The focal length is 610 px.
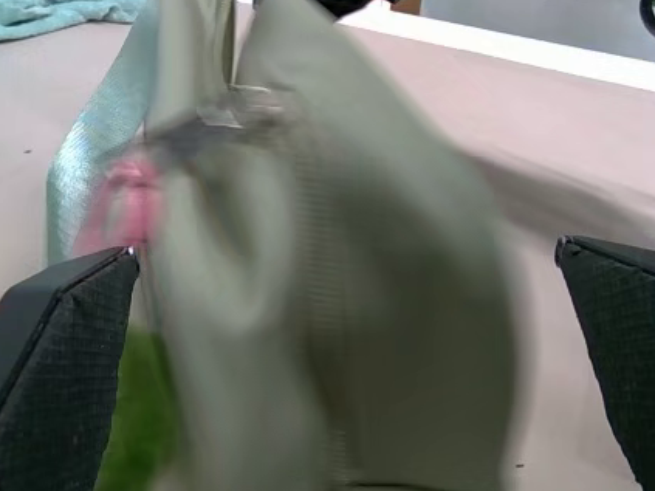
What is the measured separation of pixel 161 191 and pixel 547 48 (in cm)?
63.8

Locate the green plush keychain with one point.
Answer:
[133, 401]

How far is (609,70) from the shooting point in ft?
2.045

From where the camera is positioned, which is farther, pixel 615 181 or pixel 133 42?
pixel 615 181

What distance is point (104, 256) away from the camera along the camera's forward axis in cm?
9.3

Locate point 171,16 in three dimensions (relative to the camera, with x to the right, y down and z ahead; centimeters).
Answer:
(-4.4, -6.5, 16.7)

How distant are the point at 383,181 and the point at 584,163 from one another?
385 millimetres

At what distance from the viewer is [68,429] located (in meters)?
0.072

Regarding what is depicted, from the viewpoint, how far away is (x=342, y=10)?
270 mm

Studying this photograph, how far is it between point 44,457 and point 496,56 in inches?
25.29

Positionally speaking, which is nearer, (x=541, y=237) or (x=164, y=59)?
(x=164, y=59)

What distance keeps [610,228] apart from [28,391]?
0.385m

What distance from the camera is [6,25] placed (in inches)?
22.60

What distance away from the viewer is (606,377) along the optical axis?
0.302 ft

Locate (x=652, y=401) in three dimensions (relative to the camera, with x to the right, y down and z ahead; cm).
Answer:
(4.2, 2.0, 8.0)

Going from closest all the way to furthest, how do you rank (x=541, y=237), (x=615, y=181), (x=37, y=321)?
(x=37, y=321) → (x=541, y=237) → (x=615, y=181)

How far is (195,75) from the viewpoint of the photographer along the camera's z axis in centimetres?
14.4

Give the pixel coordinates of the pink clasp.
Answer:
(127, 192)

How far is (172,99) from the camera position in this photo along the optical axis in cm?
13.7
